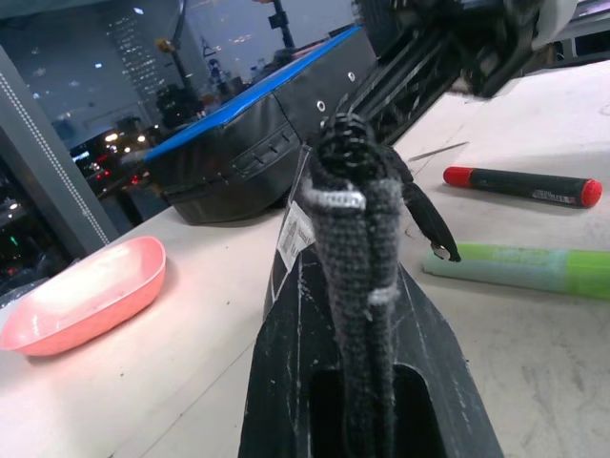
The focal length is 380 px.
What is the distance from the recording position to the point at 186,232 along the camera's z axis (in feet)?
1.728

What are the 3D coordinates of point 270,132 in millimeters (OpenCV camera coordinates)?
(-38, -111, 417)

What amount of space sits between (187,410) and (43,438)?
110 mm

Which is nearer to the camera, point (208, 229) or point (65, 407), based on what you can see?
point (65, 407)

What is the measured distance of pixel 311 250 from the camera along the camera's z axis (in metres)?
0.084

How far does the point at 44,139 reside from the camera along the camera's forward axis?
0.771 meters

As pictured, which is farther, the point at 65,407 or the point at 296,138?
the point at 296,138

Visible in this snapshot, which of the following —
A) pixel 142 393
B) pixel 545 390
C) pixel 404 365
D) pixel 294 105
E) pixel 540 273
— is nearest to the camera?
pixel 404 365

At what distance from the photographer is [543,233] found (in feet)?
0.801

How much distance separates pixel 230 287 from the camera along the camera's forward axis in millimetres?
341

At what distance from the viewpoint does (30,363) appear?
0.347 meters

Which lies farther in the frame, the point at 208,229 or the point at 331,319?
the point at 208,229

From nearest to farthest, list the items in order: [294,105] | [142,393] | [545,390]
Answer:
1. [545,390]
2. [142,393]
3. [294,105]

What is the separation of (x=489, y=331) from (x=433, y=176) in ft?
0.740

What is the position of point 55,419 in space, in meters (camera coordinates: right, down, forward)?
(-0.174, 0.130, 0.261)

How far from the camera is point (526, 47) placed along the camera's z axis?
0.477 ft

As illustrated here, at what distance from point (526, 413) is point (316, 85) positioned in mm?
417

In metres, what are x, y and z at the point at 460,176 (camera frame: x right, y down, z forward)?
(0.141, -0.051, 0.339)

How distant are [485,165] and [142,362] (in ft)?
1.145

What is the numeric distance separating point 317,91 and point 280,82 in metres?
0.056

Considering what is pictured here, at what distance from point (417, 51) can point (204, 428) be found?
0.212 metres

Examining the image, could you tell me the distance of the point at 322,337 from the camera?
0.063m

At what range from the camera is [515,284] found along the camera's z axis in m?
0.214
